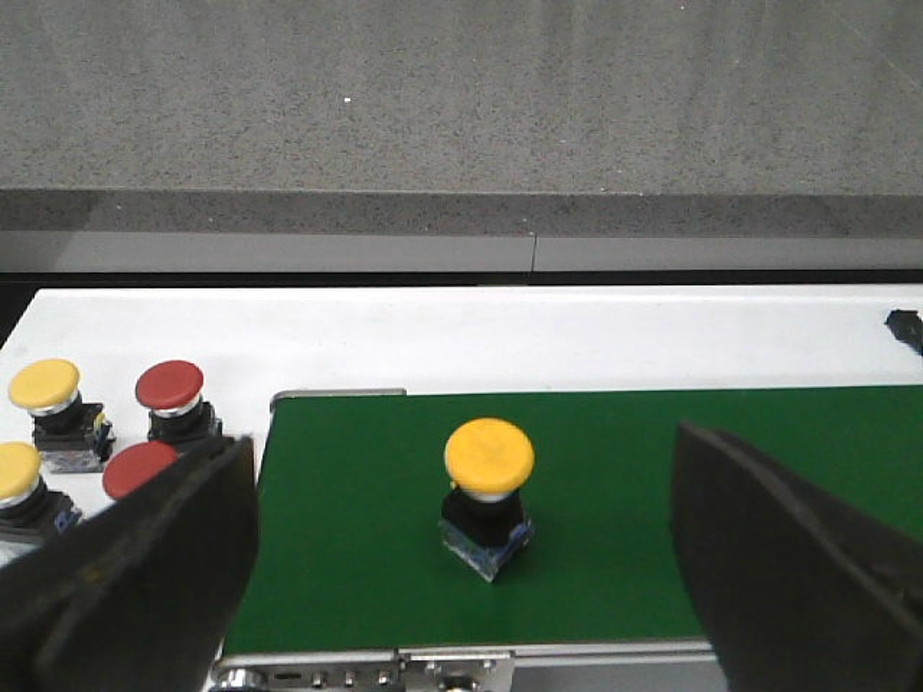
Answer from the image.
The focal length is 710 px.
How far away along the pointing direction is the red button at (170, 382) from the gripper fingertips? 28.4cm from the fingertips.
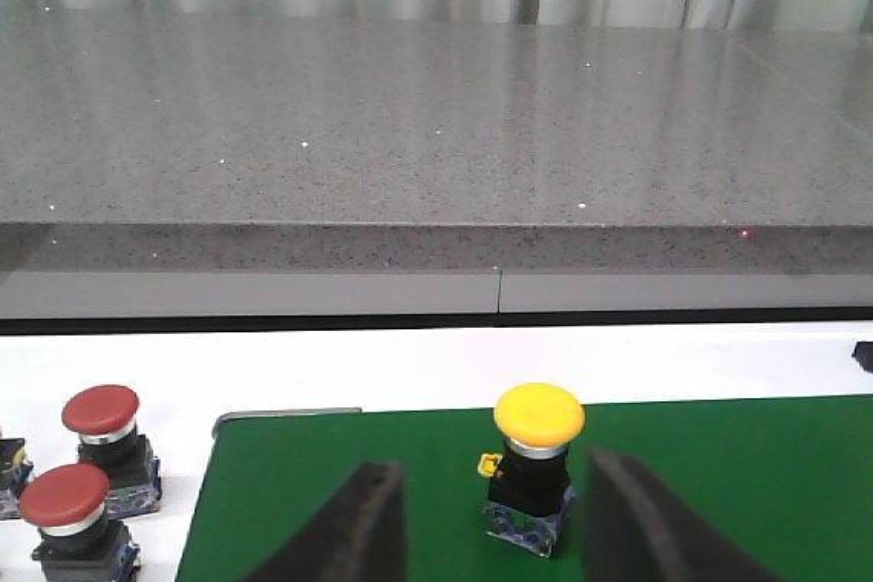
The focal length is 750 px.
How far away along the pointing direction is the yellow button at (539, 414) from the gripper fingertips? 19.2cm from the fingertips.
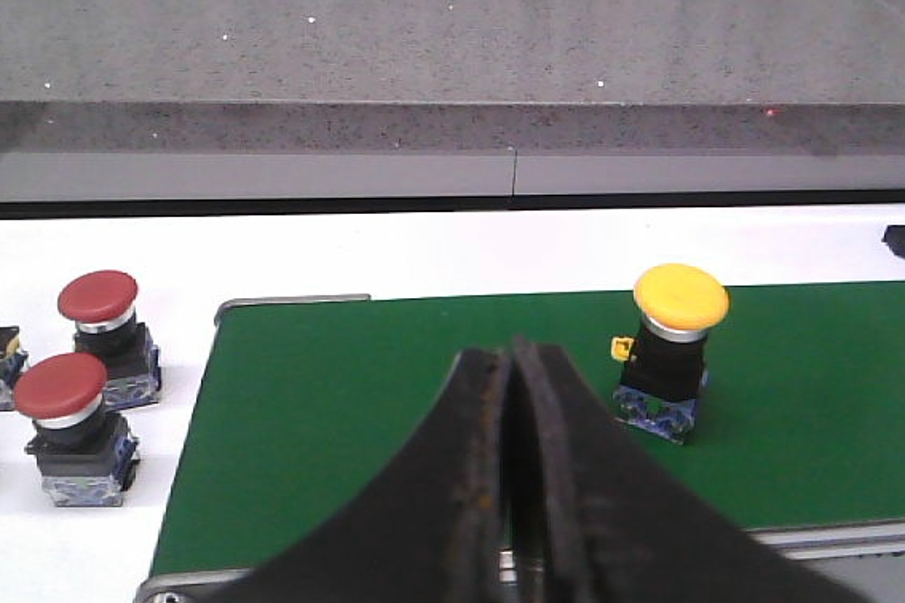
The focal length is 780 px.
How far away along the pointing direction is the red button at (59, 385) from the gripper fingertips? 21.4cm from the fingertips.
